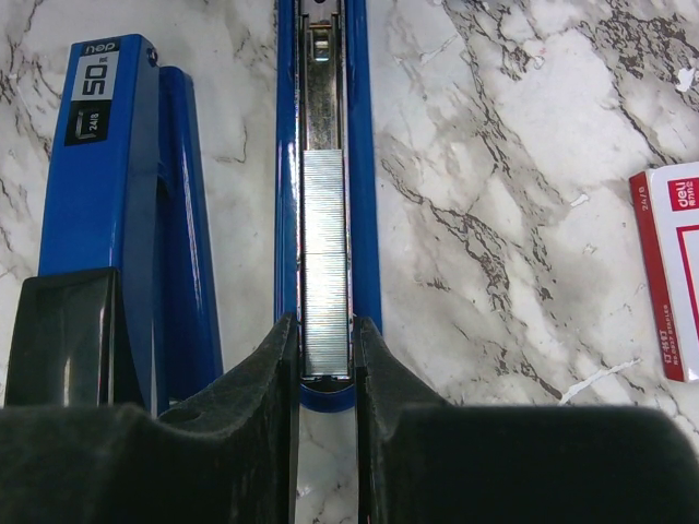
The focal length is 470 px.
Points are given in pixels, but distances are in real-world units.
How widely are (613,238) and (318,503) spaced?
13.4cm

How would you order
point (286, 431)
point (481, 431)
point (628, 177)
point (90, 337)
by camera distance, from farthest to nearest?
point (628, 177) > point (90, 337) > point (286, 431) > point (481, 431)

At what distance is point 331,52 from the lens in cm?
14.2

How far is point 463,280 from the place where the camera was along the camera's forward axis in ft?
0.54

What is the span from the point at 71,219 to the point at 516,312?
0.14 meters

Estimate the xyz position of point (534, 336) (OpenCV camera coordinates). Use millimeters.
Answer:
(62, 25, 159)

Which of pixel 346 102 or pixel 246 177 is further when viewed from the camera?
pixel 246 177

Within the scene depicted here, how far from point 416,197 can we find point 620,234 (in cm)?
7.0

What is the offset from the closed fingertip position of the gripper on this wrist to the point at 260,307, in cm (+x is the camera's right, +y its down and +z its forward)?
(-2.6, -0.4, 1.9)

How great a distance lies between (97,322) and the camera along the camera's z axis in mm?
113

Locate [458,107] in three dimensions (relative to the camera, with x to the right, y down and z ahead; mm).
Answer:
(39, -55, 170)

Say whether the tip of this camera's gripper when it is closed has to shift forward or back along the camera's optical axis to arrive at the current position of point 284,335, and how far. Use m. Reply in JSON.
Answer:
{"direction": "back", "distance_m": 0.028}

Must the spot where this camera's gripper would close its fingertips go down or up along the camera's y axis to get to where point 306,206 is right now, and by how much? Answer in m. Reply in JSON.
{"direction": "up", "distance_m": 0.035}

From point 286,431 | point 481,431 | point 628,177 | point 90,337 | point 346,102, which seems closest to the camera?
point 481,431

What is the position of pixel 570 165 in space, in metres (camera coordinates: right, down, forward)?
(0.077, -0.034, 0.164)

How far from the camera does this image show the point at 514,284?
6.35 inches

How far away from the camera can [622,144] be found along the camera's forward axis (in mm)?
164

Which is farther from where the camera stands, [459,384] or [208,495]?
[459,384]

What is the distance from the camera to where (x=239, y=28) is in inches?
7.11

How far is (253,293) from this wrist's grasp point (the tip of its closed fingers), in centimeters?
3.6

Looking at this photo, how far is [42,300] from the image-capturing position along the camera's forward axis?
0.12m

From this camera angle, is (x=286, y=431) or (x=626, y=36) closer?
(x=286, y=431)

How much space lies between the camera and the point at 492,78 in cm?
17.0

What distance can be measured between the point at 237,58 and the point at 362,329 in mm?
118

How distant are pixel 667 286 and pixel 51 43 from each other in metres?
0.24

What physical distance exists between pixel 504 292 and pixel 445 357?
0.03 metres

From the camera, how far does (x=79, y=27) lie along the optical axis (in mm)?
187
